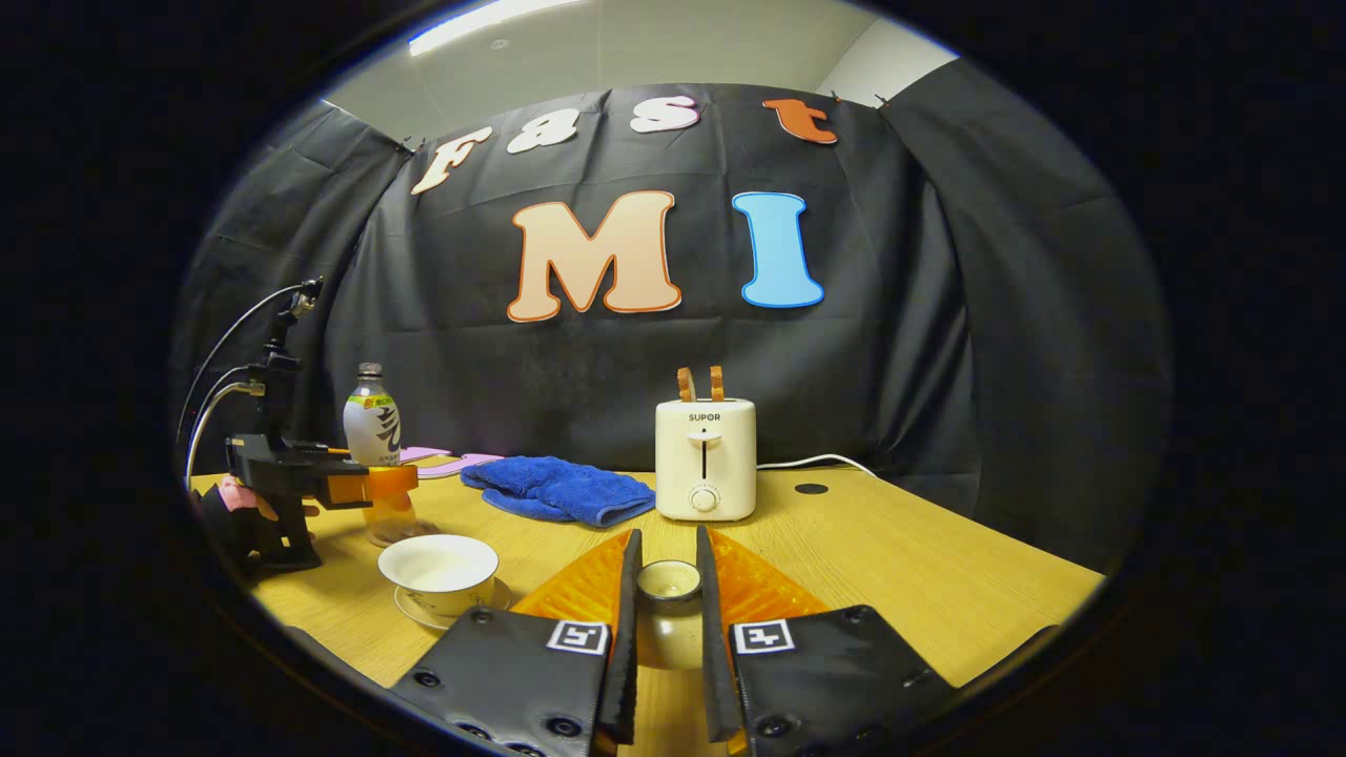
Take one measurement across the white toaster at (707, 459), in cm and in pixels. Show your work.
Actual size ≈ 12.1 cm
Edges: (656, 459), (755, 459)
Apparent size = 755 - 656 = 99 px
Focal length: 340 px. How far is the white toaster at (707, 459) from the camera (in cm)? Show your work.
Distance = focal length * actual size / apparent size = 340 * 12.1 / 99 = 41.6 cm
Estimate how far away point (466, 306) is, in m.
0.673
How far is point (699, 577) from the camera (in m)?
0.105
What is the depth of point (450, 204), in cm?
67.2
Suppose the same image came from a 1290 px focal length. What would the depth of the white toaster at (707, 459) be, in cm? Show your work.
Distance = focal length * actual size / apparent size = 1290 * 12.1 / 99 = 157.7 cm
